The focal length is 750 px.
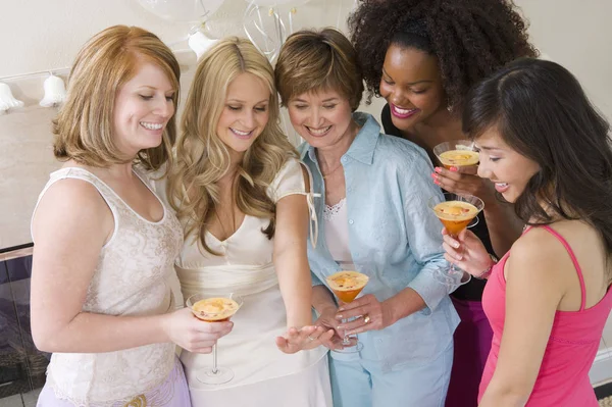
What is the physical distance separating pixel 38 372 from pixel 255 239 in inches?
57.4

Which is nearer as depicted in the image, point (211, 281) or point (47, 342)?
point (47, 342)

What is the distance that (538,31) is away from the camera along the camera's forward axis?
3865 millimetres

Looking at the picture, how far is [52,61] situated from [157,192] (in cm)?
106

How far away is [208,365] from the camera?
2.36m

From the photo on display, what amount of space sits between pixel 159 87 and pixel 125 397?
87 centimetres

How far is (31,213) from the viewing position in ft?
9.95

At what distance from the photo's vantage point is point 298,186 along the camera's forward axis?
2395 millimetres

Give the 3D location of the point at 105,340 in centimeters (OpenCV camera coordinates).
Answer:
(-52, 36, 195)

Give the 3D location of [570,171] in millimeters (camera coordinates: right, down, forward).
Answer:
(618, -74, 1740)

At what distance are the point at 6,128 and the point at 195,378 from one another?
1.38 metres

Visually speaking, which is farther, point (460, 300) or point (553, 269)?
point (460, 300)

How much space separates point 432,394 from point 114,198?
1271 mm

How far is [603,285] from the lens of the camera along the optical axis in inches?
70.6

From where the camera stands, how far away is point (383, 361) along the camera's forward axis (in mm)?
2482

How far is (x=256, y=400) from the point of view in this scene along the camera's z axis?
2350mm

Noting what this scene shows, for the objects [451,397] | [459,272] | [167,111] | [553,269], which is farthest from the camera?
[451,397]

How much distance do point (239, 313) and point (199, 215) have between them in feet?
1.12

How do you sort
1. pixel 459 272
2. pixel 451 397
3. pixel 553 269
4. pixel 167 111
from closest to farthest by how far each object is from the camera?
pixel 553 269, pixel 167 111, pixel 459 272, pixel 451 397

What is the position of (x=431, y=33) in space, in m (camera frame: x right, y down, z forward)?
(0.39, -0.53, 2.32)

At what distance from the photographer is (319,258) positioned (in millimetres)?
2535

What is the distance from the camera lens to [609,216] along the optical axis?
176 cm
